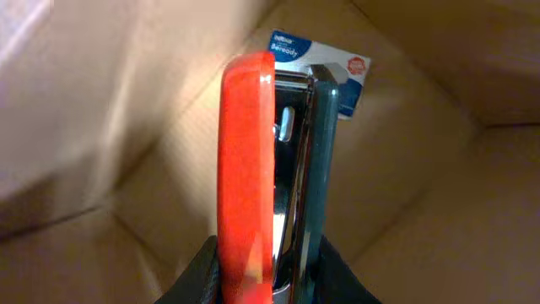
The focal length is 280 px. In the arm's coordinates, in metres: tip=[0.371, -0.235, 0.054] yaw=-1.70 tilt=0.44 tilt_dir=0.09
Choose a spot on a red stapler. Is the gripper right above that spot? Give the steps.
Red stapler: at (249, 176)
Spot straight below the gripper: (268, 249)
Error right in the image ~ -0.002 m
Error up in the image ~ 0.029 m
Image right, in the arm's axes = (cos(yaw), sin(yaw)) = (cos(-1.70), sin(-1.70)) = (-0.129, -0.992)
Image up, in the arm's axes = (-sin(yaw), cos(yaw)) = (0.992, -0.129)
Move = error right * image right + error up * image up = -0.002 * (-0.129, -0.992) + 0.029 * (0.992, -0.129) = (0.029, -0.002) m
Goal = tip + move = (0.371, -0.235) + (0.029, -0.002) = (0.400, -0.237) m
Length of the move = sqrt(0.029**2 + (-0.002)**2) = 0.029 m
Lined up (within 0.02 m)? 0.029 >= 0.02, so no
